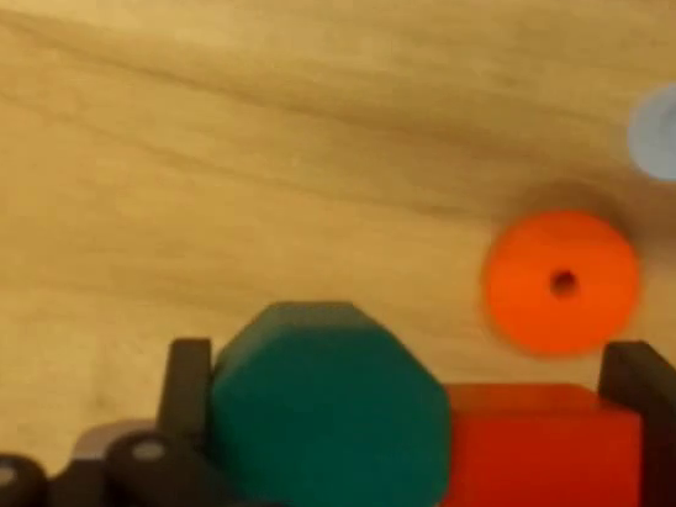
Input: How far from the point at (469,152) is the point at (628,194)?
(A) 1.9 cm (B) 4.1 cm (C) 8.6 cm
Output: (B)
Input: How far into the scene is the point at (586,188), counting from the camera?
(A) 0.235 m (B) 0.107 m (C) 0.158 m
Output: (A)
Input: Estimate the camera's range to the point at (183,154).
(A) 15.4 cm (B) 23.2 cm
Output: (B)
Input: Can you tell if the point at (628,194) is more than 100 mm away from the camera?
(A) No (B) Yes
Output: (B)
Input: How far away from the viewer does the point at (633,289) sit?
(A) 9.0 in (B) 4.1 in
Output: (A)
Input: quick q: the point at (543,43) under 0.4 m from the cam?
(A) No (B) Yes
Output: (B)
